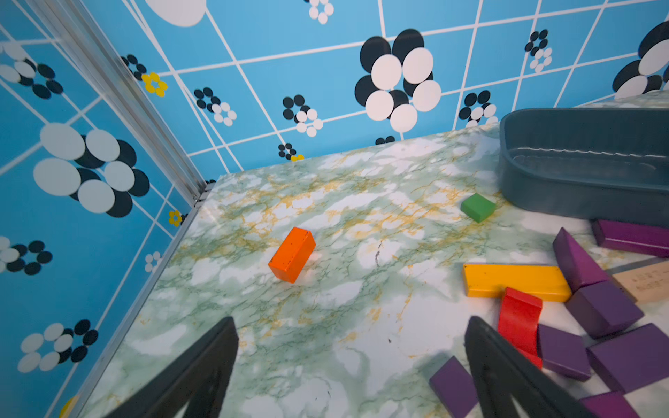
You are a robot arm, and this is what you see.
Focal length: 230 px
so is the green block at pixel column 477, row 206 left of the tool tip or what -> no
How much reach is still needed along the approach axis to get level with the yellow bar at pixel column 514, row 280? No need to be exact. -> ~11 centimeters
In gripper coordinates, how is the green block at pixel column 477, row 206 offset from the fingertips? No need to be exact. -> right 18 centimeters, down 7 centimeters, forward 21 centimeters
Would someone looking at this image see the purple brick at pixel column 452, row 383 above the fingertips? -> no
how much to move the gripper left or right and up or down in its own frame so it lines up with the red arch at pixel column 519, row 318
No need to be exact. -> right 16 centimeters, down 10 centimeters
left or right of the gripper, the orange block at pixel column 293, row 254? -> left
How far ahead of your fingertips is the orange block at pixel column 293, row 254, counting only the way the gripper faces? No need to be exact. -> ~17 centimeters
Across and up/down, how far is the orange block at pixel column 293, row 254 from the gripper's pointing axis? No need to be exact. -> left 6 centimeters, down 10 centimeters
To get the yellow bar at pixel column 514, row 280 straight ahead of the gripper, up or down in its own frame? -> down
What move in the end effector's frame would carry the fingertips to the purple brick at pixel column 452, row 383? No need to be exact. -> right 9 centimeters, down 13 centimeters, forward 4 centimeters
